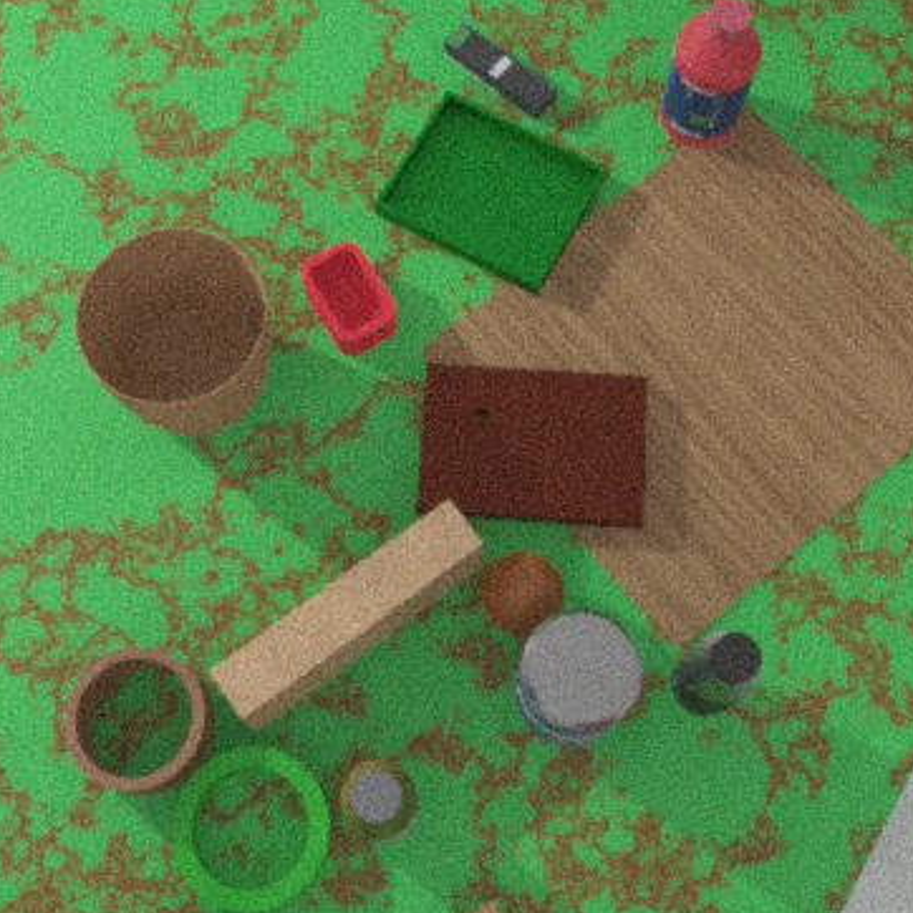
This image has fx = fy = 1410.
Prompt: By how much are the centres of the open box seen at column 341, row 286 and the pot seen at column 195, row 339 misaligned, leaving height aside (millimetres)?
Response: 123 millimetres.

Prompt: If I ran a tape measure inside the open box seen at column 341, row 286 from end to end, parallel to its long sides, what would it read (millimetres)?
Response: 61 millimetres.

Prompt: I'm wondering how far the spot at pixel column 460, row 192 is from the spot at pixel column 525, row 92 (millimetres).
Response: 97 millimetres.

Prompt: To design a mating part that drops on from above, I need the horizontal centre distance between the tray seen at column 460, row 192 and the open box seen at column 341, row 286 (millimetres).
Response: 141 millimetres.

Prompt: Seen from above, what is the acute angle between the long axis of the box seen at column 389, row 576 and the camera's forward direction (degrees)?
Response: 53°.

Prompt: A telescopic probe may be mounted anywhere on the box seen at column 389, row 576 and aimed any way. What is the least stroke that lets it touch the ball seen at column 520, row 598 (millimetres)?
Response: 8 millimetres.

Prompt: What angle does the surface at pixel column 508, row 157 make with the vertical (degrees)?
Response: 90°.

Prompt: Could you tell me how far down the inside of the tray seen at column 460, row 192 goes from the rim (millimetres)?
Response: 14 millimetres.

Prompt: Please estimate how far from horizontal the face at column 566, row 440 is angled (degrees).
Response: 0°.

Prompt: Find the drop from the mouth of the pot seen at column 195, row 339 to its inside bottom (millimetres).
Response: 109 millimetres.

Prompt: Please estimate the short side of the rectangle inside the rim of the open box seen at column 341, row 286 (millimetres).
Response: 37 millimetres.

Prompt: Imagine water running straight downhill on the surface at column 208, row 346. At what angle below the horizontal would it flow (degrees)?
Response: 0°.

